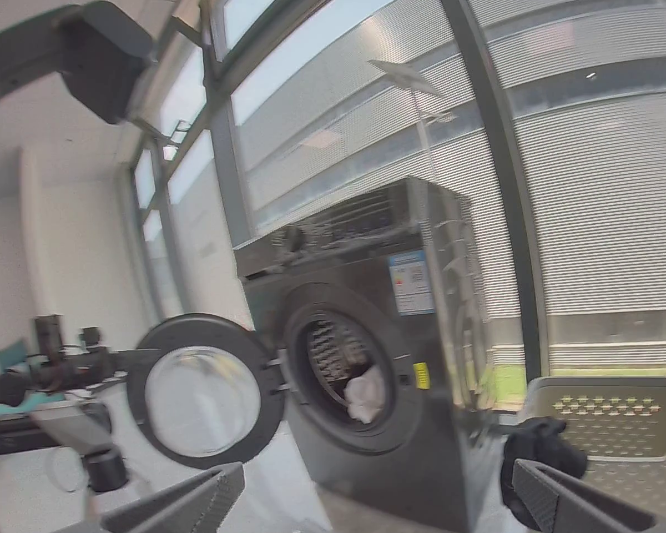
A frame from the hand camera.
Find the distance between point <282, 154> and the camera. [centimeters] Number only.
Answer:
152.5
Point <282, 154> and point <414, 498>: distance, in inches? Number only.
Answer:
62.8
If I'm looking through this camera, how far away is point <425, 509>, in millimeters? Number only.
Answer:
554
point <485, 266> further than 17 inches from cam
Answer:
yes
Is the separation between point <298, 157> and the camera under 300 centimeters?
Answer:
yes
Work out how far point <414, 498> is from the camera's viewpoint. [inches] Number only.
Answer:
22.6
